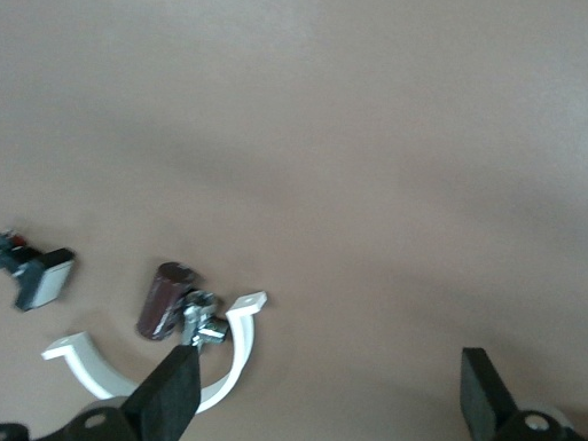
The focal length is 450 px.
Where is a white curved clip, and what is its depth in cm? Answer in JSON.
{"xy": [95, 373], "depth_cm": 39.0}
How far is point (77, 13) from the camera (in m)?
0.323
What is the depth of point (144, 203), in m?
0.360
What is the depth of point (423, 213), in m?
0.351
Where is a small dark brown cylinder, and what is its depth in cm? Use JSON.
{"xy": [174, 278], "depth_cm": 35.6}
